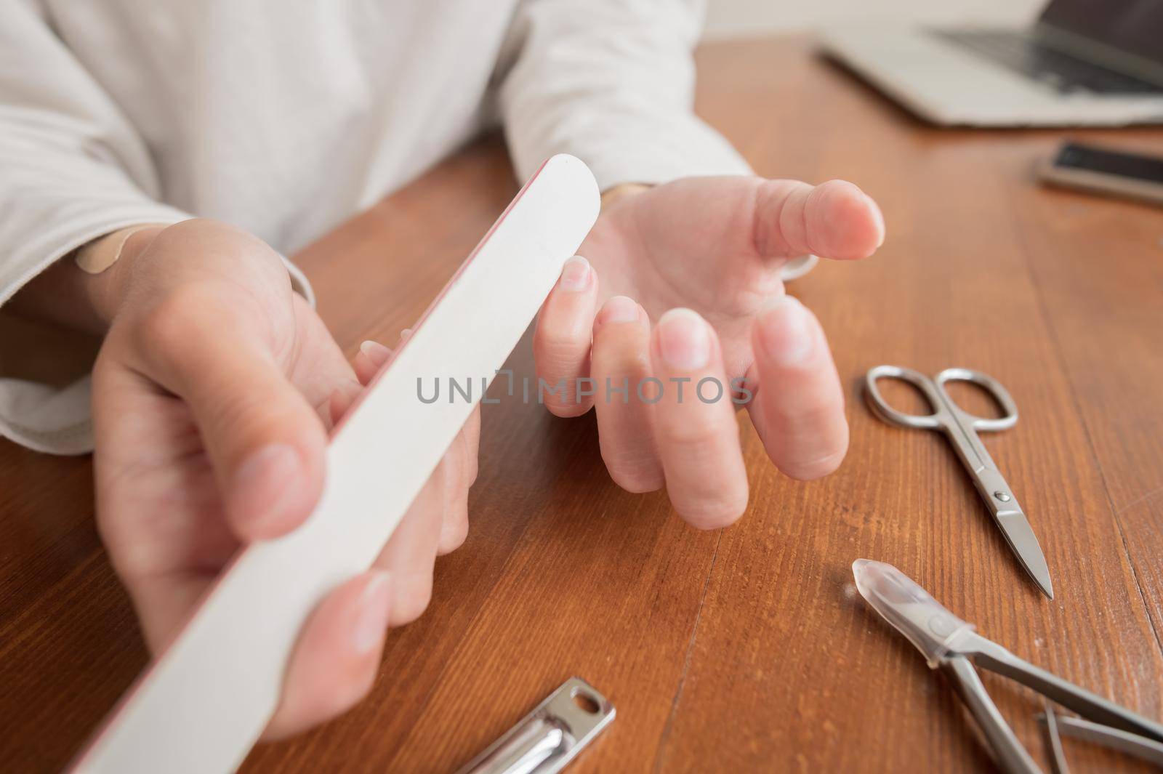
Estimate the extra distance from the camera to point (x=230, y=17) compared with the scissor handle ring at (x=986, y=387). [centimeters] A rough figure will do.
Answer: Around 4 centimeters deeper.
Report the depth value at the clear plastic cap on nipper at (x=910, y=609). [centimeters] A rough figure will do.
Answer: Somewhere near 17 centimeters.
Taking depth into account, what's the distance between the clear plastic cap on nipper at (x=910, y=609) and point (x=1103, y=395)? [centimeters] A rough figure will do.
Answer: My estimate is 13 centimeters.
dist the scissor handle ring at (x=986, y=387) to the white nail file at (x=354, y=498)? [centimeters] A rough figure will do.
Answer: 19 centimeters or so.
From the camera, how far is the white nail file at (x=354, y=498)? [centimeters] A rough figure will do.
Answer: Roughly 14 centimeters from the viewpoint.
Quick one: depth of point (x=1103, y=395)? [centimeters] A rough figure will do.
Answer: Depth: 25 centimeters.
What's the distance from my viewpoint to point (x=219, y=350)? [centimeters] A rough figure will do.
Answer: Roughly 15 centimeters.
